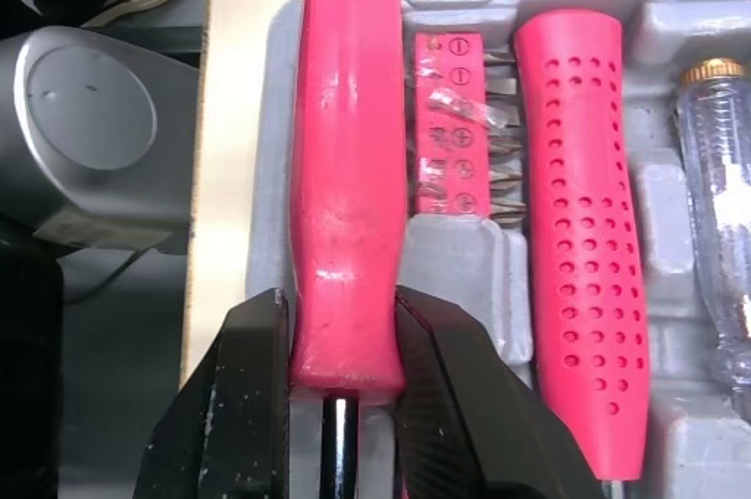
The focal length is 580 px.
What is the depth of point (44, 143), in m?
0.225
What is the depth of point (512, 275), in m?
0.121
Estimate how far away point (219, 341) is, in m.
0.078
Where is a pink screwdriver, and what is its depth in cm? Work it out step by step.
Position in the image: (344, 195)
Edge pixels: (296, 285), (396, 285)
Apparent size = 396 − 296 = 100 px
Physical size ≈ 1.6 cm
Depth = focal length × physical size / apparent size = 580 × 1.6 / 100 = 9.3 cm
